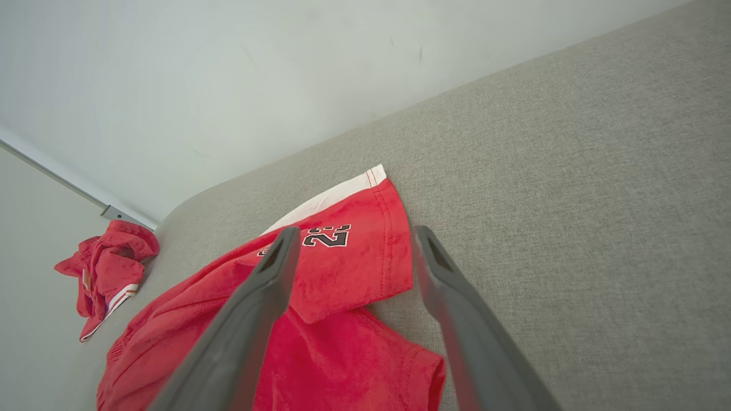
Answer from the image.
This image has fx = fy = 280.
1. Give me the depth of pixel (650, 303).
12 centimetres
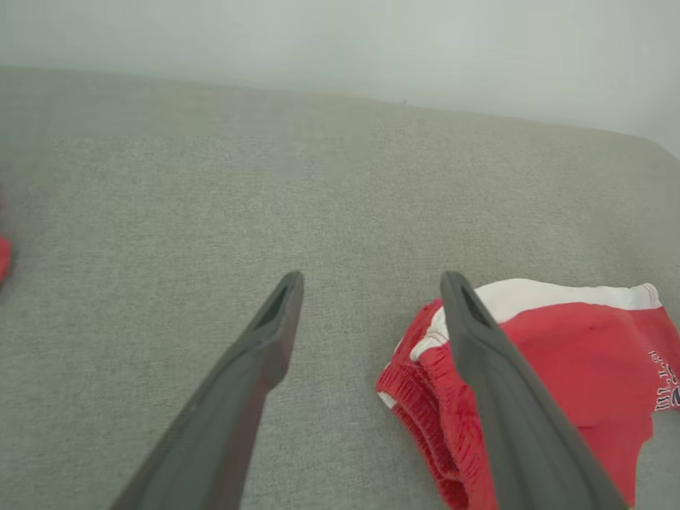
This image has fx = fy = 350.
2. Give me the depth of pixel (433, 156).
35 centimetres
